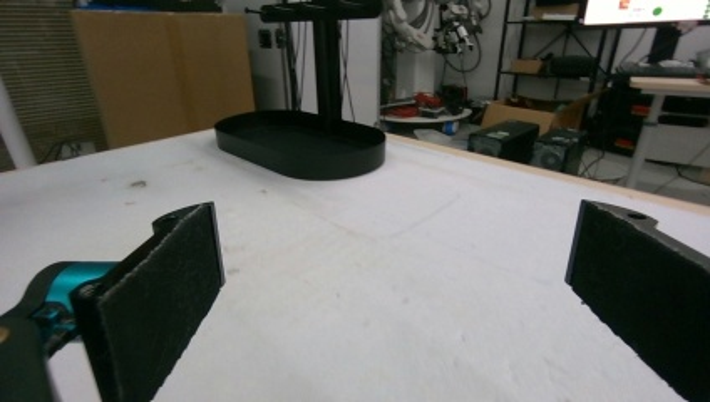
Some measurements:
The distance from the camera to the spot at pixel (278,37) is 2.20 metres.
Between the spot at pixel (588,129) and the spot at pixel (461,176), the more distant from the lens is the spot at pixel (588,129).
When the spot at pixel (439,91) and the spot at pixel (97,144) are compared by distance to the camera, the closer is the spot at pixel (97,144).
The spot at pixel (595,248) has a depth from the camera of 0.08 metres.
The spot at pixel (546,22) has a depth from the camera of 2.83 metres.
